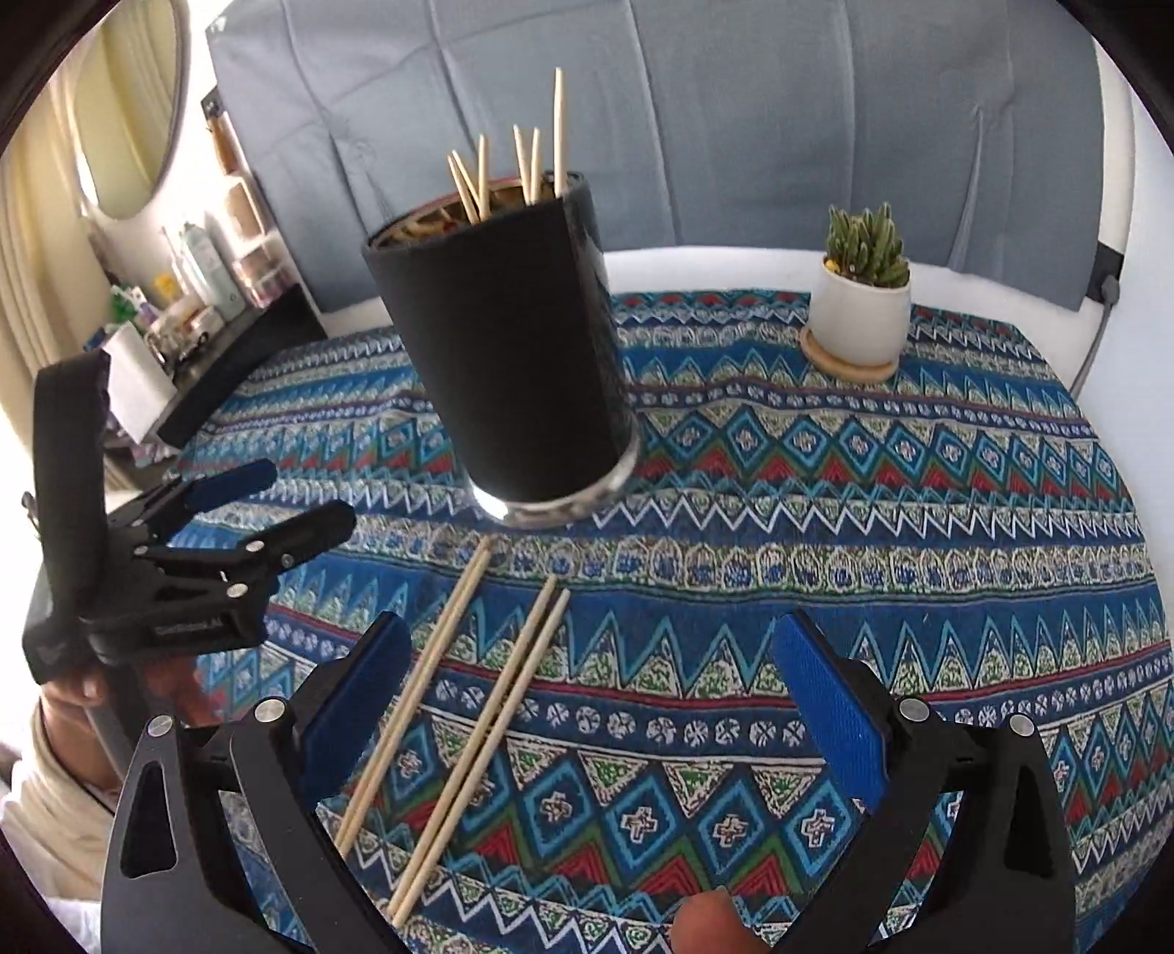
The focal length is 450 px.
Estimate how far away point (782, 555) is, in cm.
20.8
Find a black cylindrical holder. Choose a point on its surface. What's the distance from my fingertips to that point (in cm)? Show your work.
Where the fingertips would meet: at (588, 613), depth ~ 12.9 cm
Black cylindrical holder: at (518, 353), depth ~ 17.8 cm
Forward = object depth - fingertip depth = 17.8 - 12.9 = 4.9 cm
Right of the fingertips ~ -2.8 cm
Down from the fingertips ~ -9.2 cm
Distance = sqrt(forward**2 + right**2 + down**2) = sqrt(4.9**2 + (-2.8)**2 + (-9.2)**2) = 10.8 cm
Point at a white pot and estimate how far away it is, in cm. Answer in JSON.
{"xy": [863, 294], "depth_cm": 23.1}
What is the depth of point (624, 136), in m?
0.358
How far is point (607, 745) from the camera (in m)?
0.167
